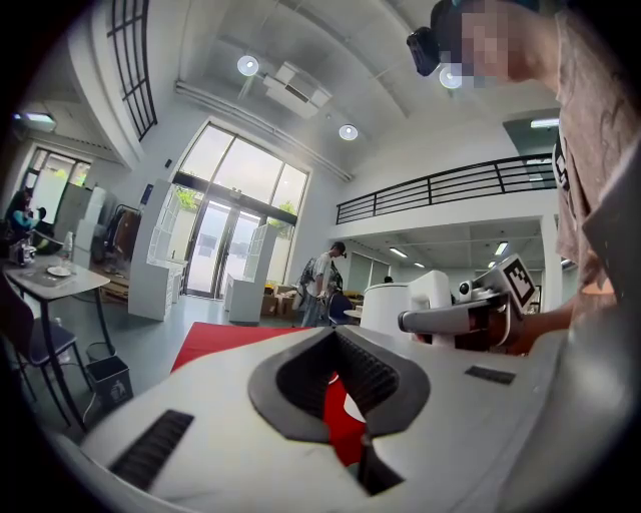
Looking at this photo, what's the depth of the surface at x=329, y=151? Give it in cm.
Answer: 419.4 cm
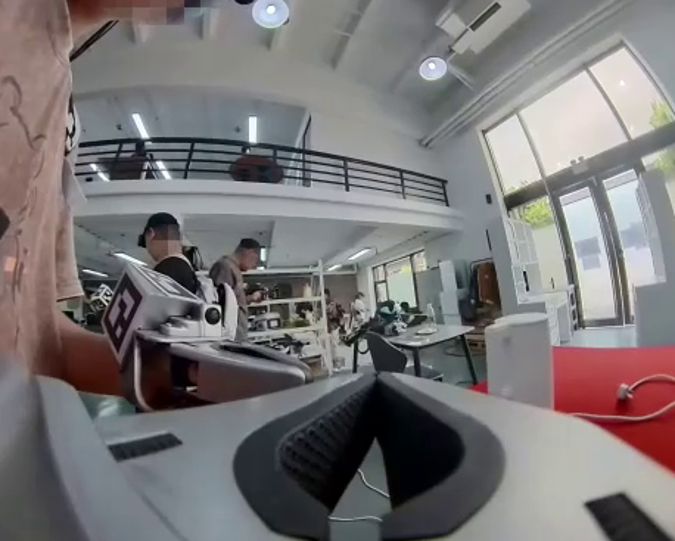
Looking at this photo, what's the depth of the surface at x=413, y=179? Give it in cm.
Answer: 382.9 cm
